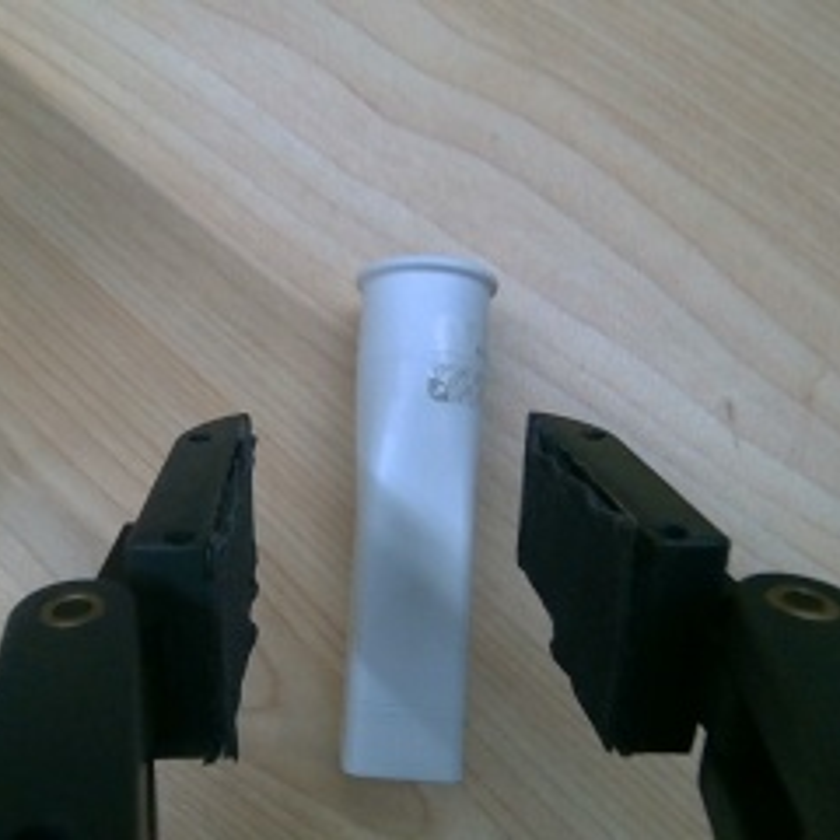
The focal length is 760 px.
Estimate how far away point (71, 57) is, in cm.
16.7
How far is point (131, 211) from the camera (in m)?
0.161
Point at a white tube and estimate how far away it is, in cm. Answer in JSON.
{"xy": [418, 526], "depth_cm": 13.0}
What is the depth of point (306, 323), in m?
0.157
